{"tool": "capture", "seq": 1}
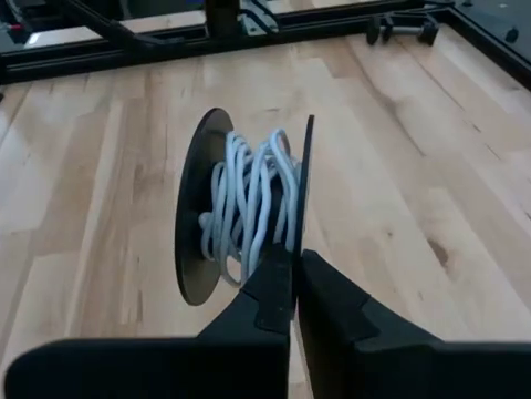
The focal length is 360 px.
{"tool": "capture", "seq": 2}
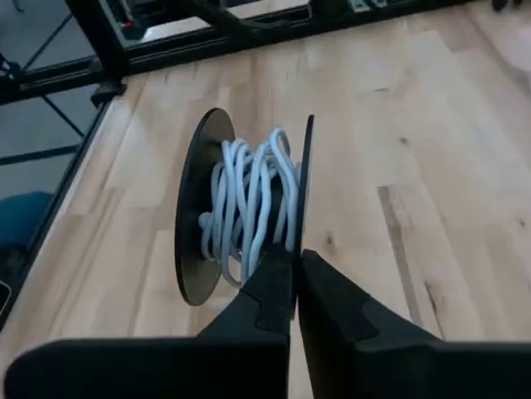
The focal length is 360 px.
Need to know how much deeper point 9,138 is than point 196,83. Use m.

1.569

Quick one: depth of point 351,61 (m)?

0.487

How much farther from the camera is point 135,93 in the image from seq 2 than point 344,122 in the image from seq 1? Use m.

0.134

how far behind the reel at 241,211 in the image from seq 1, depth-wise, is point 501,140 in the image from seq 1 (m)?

0.277

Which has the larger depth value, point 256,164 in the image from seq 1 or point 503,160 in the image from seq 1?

point 503,160 in the image from seq 1

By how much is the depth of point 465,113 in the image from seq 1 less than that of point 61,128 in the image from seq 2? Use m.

1.625

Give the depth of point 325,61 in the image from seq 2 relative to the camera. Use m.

0.501

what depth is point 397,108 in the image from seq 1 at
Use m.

0.445

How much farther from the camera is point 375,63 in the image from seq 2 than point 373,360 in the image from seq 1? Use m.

0.421

